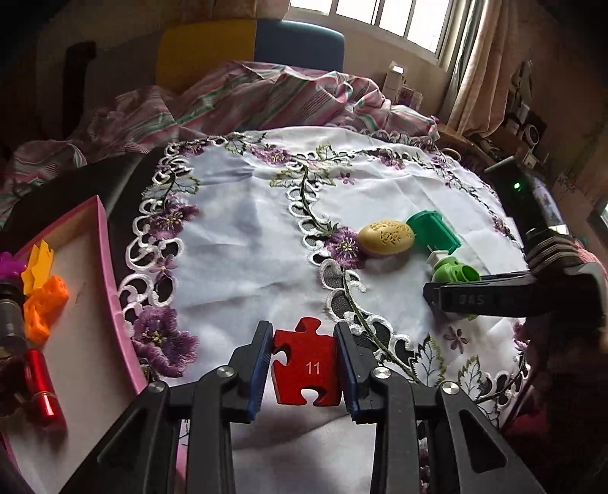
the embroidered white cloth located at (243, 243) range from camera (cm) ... 21
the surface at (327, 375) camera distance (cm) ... 10
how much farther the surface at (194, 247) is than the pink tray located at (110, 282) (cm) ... 7
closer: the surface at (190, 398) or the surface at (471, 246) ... surface at (190, 398)
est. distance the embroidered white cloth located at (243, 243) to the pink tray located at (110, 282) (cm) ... 13
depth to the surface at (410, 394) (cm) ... 6
